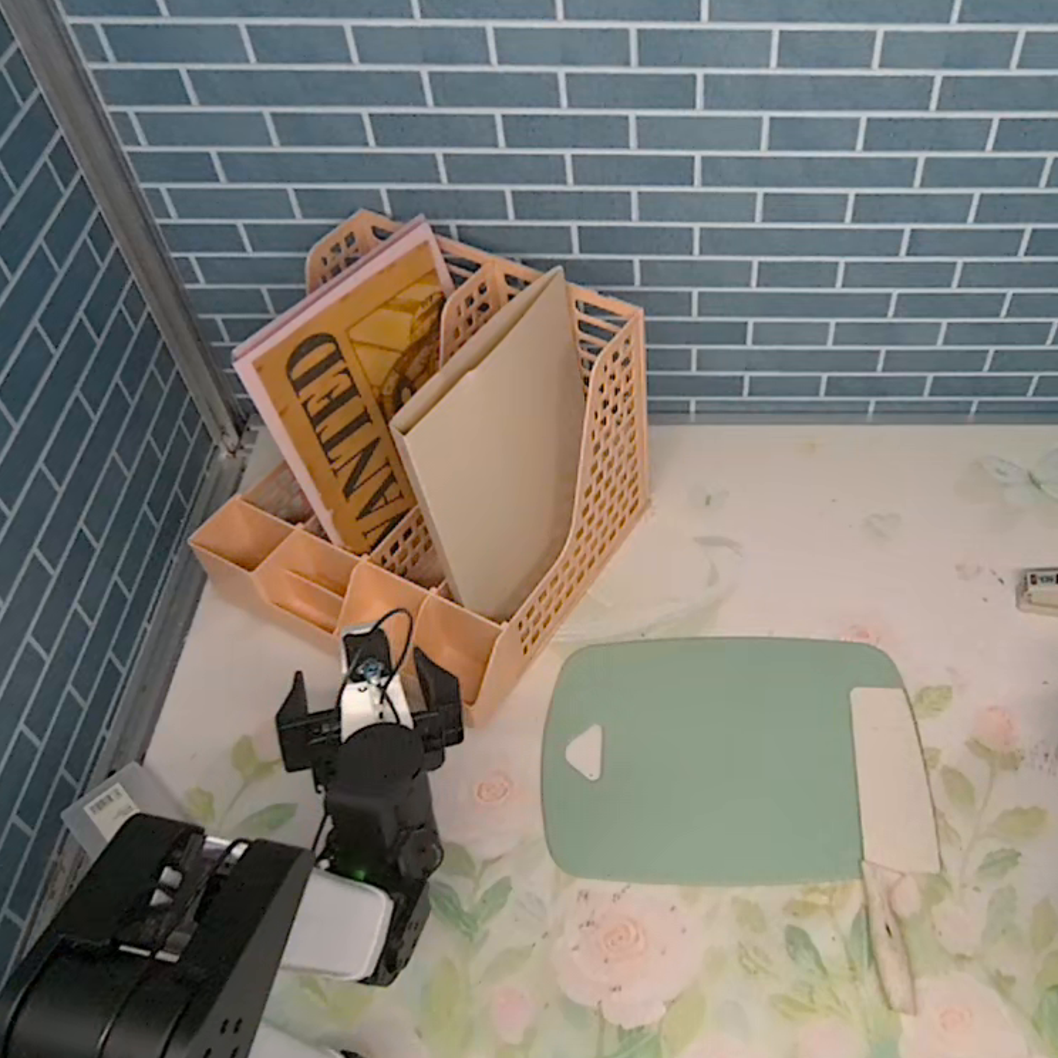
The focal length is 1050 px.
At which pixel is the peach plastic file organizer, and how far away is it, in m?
(361, 233), 1.048 m
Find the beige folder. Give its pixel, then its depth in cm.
(494, 447), 95.7 cm
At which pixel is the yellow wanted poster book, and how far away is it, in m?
(329, 371), 0.923 m
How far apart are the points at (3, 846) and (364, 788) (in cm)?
40.7
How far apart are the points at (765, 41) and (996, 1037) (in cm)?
84.8
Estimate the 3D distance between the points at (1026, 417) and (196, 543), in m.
0.930
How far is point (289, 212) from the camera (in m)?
1.058
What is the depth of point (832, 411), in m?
1.268
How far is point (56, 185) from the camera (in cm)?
94.7
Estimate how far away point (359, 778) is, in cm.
69.1
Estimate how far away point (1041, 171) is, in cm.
102.6
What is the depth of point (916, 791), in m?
0.931
